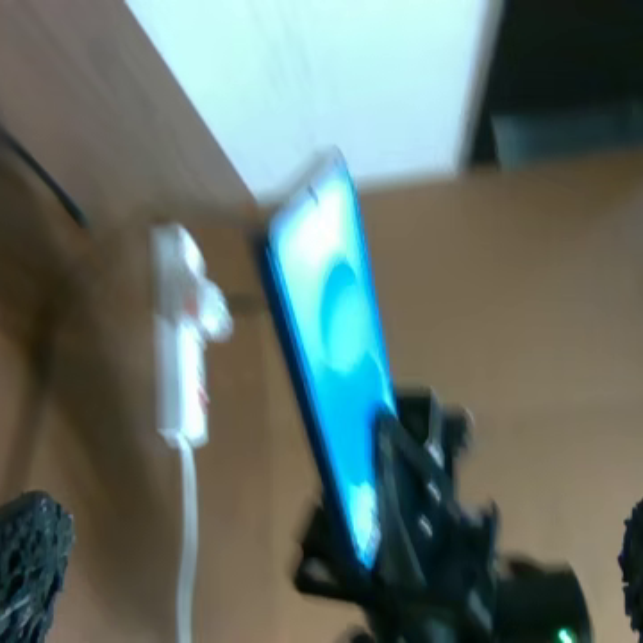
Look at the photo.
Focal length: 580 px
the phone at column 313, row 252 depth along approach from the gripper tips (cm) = 11
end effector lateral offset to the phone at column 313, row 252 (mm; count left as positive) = +12
